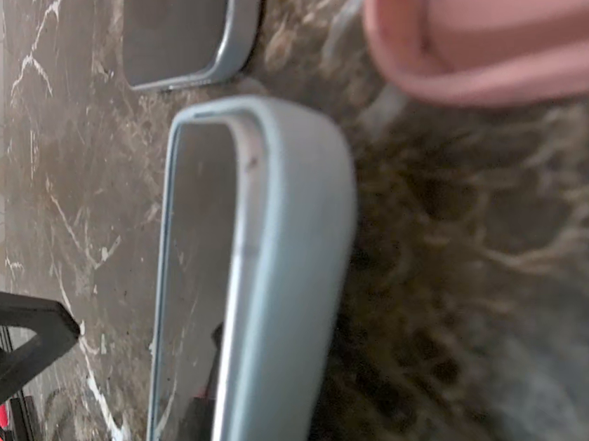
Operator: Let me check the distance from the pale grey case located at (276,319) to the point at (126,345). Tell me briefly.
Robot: approx 13.4 cm
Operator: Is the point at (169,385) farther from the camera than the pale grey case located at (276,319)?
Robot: Yes.
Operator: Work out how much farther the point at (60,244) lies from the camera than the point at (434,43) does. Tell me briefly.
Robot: 19.5 cm.
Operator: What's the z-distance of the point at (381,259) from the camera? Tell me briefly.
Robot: About 7.8 cm from the camera.
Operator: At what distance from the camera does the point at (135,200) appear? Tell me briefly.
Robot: About 16.2 cm.
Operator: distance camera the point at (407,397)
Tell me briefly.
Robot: It's 7.4 cm away.
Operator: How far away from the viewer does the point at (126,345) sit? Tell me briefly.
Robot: That's 17.0 cm.
